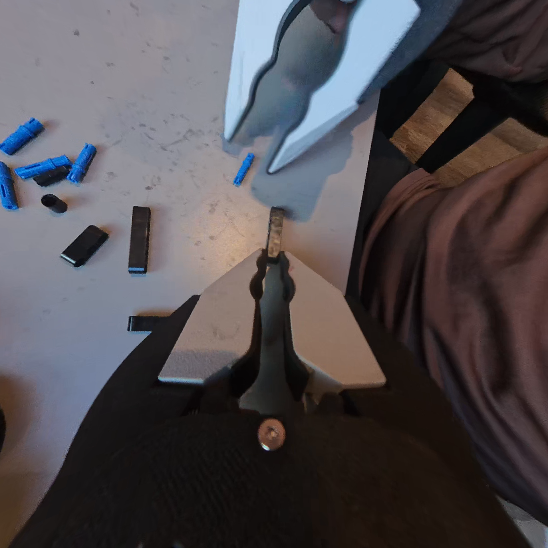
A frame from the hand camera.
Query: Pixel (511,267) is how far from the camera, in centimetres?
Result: Approx. 16.8 cm
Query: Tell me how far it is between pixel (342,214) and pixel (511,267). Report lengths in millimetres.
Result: Approx. 129 mm
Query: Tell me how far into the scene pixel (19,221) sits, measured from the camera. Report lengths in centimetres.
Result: Approx. 11.9 cm
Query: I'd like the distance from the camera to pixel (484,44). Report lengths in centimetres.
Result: Approx. 22.5 cm
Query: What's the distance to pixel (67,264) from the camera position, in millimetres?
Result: Approx. 123 mm
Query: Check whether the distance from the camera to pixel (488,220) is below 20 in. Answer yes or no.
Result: Yes
